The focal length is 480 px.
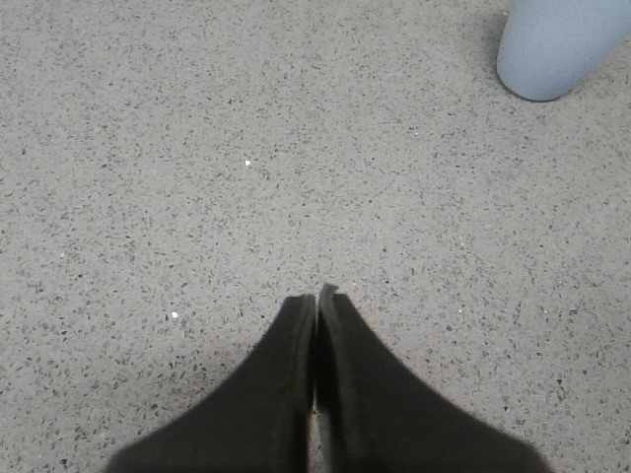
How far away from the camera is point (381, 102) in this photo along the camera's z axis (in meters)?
0.335

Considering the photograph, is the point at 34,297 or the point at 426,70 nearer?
the point at 34,297

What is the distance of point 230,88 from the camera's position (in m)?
0.330

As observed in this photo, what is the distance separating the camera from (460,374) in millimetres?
250

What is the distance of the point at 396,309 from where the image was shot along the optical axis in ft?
0.865

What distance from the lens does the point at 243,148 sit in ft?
1.007

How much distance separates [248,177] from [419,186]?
107mm

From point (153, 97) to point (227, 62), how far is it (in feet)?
0.189

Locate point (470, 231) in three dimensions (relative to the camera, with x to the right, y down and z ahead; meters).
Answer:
(0.093, 0.010, 0.292)

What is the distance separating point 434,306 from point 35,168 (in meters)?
0.245

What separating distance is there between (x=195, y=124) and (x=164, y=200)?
59 millimetres

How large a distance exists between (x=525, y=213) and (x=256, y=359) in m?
0.258

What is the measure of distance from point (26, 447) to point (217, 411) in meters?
0.204

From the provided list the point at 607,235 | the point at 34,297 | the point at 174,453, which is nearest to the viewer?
the point at 174,453

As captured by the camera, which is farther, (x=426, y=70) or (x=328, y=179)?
(x=426, y=70)

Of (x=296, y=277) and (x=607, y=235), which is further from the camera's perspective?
(x=607, y=235)

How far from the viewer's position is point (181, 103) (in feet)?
1.050

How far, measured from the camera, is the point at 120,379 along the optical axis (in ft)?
0.771

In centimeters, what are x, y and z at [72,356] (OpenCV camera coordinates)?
(-11.9, 6.9, 23.8)

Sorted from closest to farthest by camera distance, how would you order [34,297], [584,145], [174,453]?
[174,453]
[34,297]
[584,145]

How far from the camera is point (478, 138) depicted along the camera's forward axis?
1.072 ft

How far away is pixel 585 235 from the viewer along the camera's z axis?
297 millimetres

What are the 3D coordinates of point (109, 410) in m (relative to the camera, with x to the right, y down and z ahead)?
(-0.097, 0.092, 0.228)
